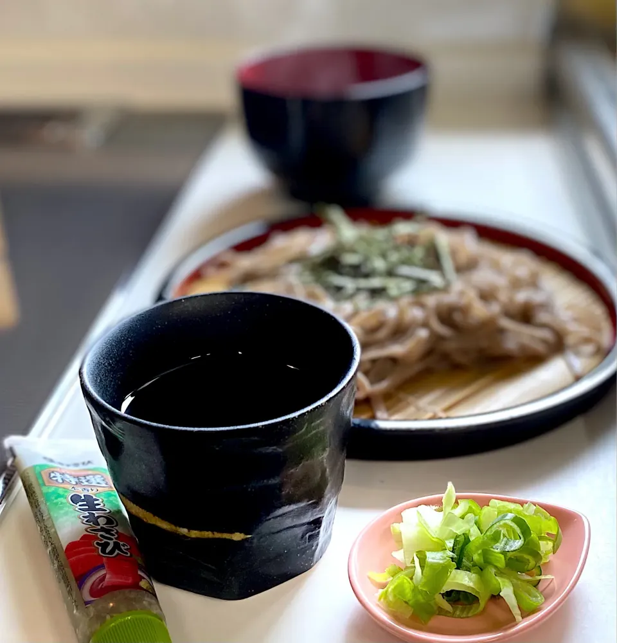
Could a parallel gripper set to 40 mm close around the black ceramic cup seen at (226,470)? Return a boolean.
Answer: False
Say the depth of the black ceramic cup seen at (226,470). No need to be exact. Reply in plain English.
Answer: The camera is separated from the black ceramic cup seen at (226,470) by 36 cm.
